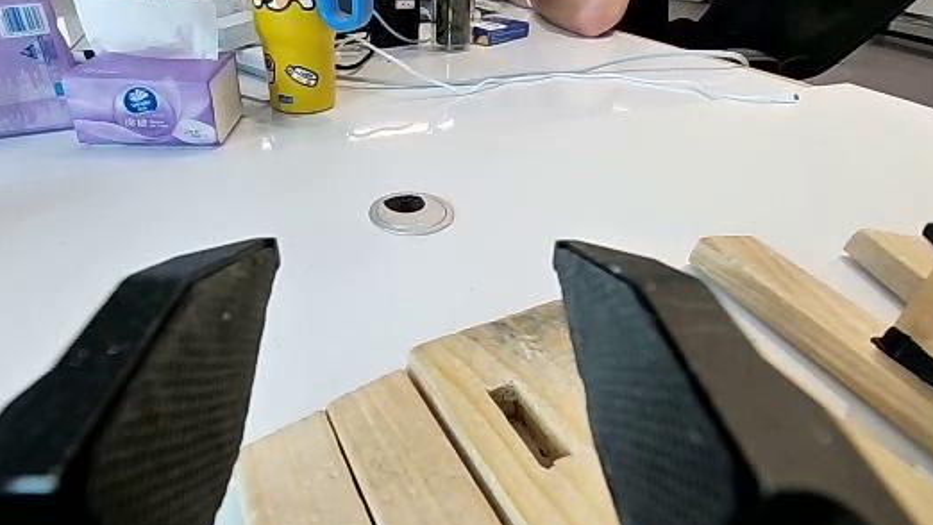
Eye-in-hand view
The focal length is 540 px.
### Would you mind estimating how wide the purple tissue pack at (126, 99) is? [inches]
approx. 2.9 inches

